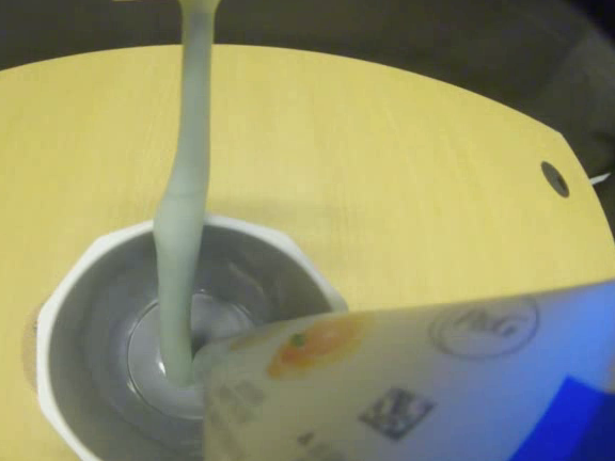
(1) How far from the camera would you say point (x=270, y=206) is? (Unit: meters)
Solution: about 0.243 meters
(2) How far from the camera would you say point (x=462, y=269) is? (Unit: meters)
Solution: about 0.257 meters
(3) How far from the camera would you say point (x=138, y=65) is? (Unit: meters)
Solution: about 0.310 meters
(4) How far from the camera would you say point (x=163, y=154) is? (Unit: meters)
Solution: about 0.247 meters
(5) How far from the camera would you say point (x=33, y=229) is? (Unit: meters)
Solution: about 0.189 meters
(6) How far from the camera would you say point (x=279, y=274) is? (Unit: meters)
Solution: about 0.099 meters
